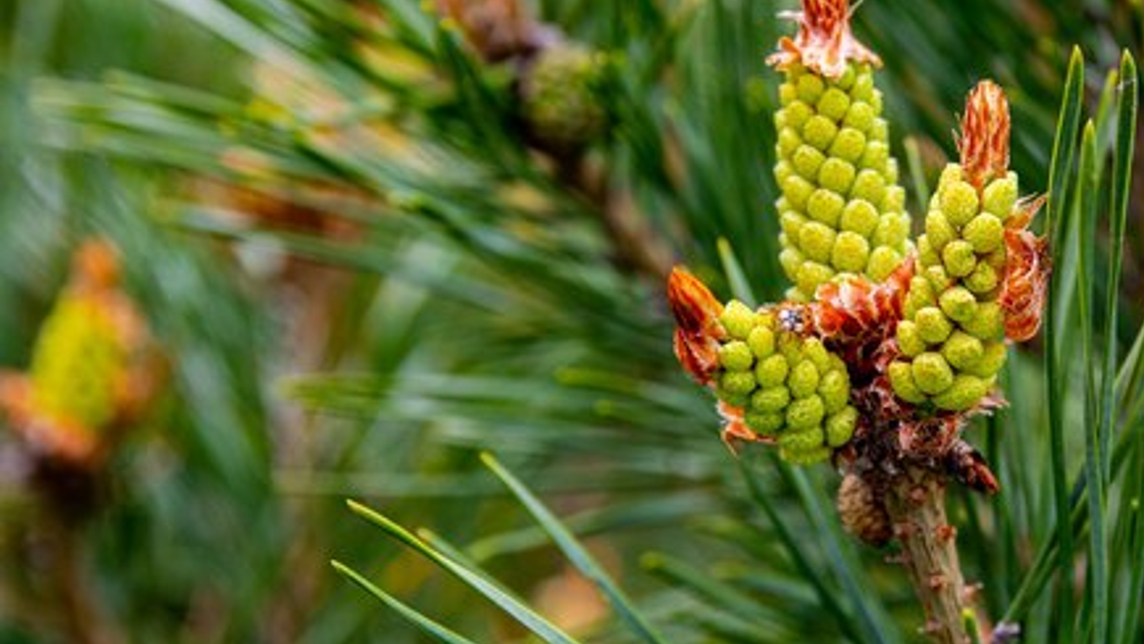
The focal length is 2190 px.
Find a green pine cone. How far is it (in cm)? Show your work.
Pixel: (955, 298)
Edge pixels: (937, 408), (974, 187)
Size in pixels = sqrt((974 - 937)^2 + (408 - 187)^2) = 224 px
True size: about 2.1 cm
Distance from the camera = focal length * true size / size in pixels = 2190 * 2.1 / 224 = 20.5 cm
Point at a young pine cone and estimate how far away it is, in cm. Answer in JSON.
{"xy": [832, 143], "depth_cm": 20.9}
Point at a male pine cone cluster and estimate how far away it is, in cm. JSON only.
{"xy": [863, 266], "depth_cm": 21.3}
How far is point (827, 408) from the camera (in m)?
0.21
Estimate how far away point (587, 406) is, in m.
0.32
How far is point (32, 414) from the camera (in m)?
0.38
